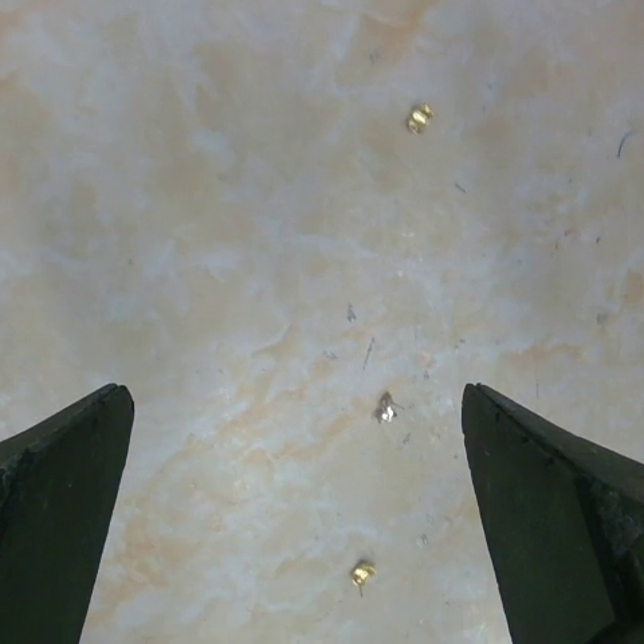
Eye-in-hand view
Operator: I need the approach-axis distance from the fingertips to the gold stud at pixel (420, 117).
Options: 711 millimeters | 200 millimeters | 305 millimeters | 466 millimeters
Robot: 200 millimeters
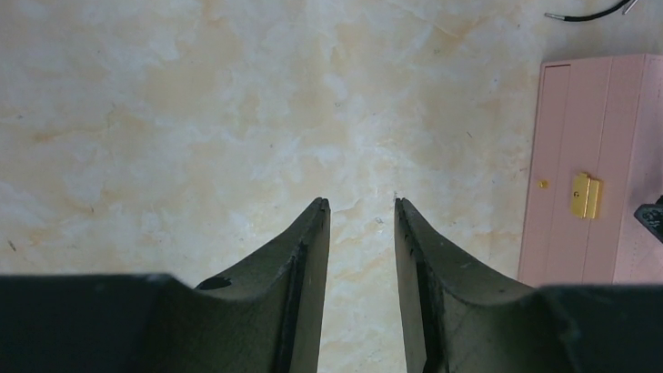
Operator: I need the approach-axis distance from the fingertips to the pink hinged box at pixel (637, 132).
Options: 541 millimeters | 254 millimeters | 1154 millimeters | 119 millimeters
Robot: 119 millimeters
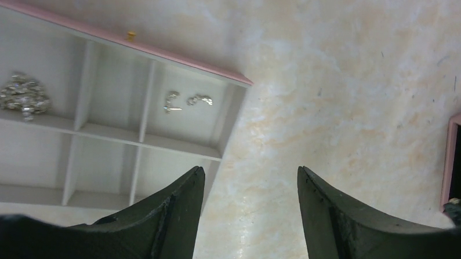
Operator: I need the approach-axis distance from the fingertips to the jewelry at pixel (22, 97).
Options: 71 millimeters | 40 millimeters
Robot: 71 millimeters
